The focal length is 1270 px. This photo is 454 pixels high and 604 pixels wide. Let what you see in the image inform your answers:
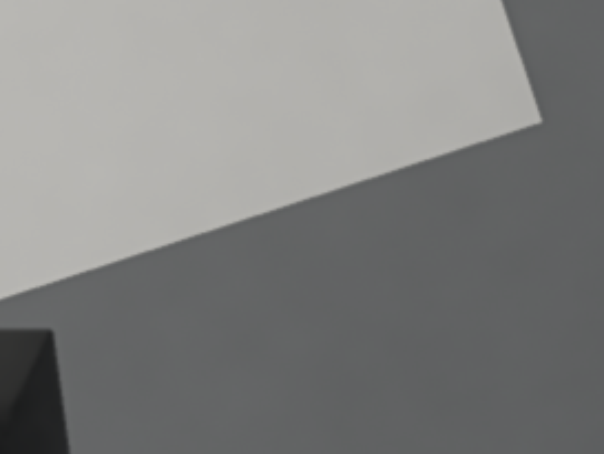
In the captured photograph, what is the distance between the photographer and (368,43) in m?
0.313

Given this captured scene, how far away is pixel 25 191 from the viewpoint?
339mm

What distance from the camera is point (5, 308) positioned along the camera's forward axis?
0.357m

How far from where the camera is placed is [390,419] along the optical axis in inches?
14.47

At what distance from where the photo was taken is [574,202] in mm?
331
